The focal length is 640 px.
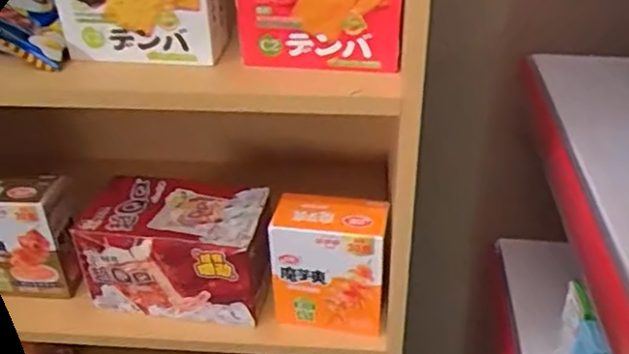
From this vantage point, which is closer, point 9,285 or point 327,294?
point 327,294

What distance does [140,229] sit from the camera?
728 mm

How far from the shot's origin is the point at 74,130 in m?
1.003

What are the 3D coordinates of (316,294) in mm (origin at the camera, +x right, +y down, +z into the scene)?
(3, 131, 710)

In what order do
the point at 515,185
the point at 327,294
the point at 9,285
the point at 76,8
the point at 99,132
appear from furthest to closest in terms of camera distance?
the point at 515,185 > the point at 99,132 > the point at 9,285 > the point at 327,294 > the point at 76,8

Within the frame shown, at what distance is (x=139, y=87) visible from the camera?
58.4 centimetres

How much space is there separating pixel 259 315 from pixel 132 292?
0.155m

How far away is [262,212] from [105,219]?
0.182m

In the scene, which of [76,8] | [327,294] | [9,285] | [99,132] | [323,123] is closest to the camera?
[76,8]

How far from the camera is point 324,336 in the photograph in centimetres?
73.9

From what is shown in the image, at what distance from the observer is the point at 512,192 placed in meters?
1.201

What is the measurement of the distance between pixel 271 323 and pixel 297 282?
73 millimetres

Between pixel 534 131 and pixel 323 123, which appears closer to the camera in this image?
pixel 323 123

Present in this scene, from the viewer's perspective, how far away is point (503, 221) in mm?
1227

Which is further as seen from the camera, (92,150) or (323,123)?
(92,150)

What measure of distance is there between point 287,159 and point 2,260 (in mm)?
433

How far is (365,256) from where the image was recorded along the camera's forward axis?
0.673 metres

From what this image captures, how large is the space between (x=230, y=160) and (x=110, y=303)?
0.341 metres

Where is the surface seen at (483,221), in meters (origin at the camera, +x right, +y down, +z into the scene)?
(0.331, 0.088, 1.249)

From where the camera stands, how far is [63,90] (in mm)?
596

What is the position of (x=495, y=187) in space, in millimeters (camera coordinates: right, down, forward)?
(345, 19, 1212)

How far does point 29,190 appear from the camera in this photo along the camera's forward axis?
74.2cm

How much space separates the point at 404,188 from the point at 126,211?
0.345m
